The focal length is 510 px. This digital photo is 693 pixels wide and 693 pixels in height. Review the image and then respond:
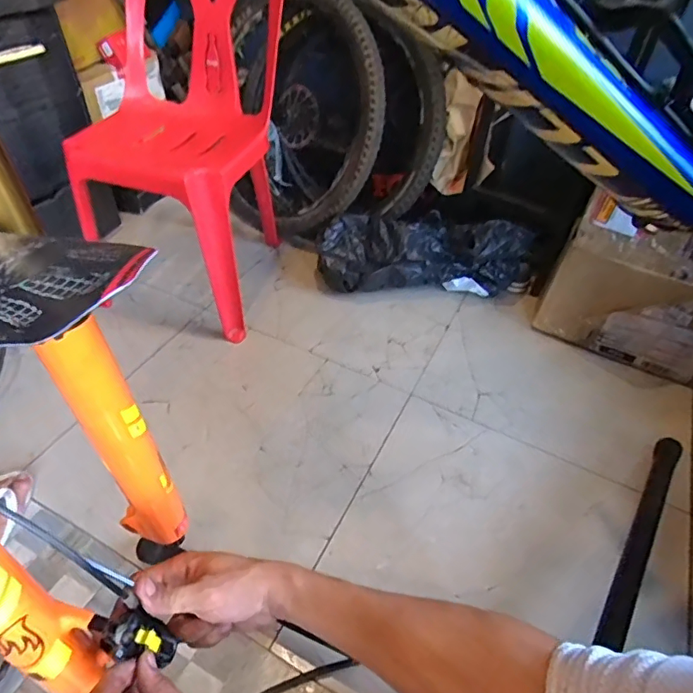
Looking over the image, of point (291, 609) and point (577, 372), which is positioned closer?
point (291, 609)

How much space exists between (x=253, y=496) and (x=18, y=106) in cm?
107.8

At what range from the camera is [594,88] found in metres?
0.26

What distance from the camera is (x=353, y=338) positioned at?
1.26 meters

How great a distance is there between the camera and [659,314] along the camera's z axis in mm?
1198

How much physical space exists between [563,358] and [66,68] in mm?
1456

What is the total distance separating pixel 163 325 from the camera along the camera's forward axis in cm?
134.7

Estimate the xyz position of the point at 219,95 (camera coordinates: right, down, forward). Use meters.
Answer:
(-0.317, -0.629, 1.256)

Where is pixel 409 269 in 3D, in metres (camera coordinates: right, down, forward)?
(0.170, -0.210, 1.372)

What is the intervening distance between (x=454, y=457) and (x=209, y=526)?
513 millimetres

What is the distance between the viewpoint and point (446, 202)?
1639 millimetres

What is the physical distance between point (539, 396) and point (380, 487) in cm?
46.5

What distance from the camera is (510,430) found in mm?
1141

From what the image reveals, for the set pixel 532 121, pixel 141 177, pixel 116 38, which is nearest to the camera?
pixel 532 121

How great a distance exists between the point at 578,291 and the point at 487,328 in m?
0.25

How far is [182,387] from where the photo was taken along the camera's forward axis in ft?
3.86

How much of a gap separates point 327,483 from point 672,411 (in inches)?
33.36

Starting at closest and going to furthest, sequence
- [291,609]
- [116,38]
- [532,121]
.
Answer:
[532,121] < [291,609] < [116,38]

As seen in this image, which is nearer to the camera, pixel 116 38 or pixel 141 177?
pixel 141 177

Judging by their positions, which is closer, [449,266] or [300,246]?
[449,266]

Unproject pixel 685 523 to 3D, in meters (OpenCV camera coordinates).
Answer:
(0.671, 0.351, 1.019)

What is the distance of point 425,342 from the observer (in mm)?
1307

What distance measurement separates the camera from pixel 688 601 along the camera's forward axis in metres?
0.92
